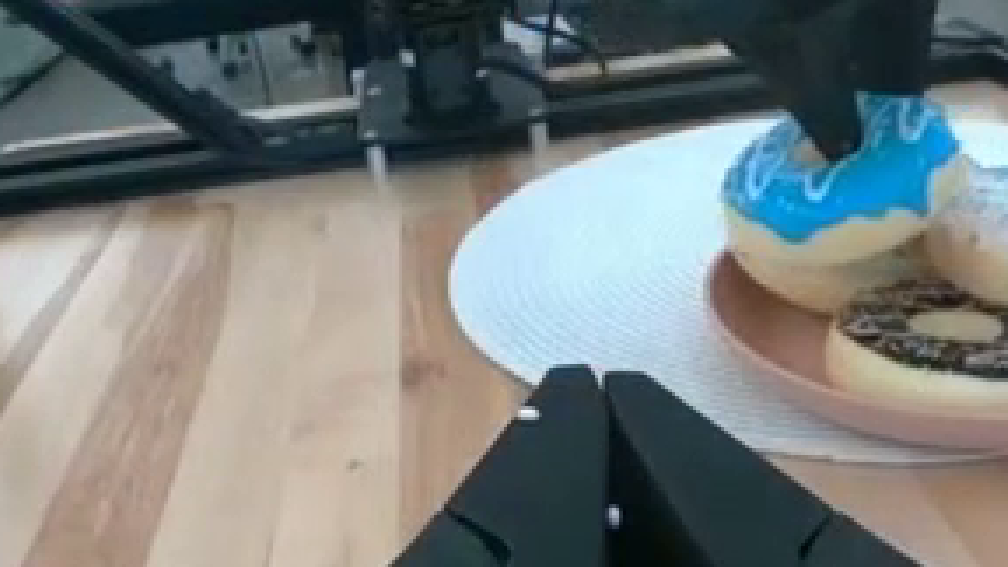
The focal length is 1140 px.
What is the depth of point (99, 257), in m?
0.656
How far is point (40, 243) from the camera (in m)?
0.686
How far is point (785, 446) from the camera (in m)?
0.400
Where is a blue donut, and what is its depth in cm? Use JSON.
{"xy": [792, 194], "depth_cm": 43.4}
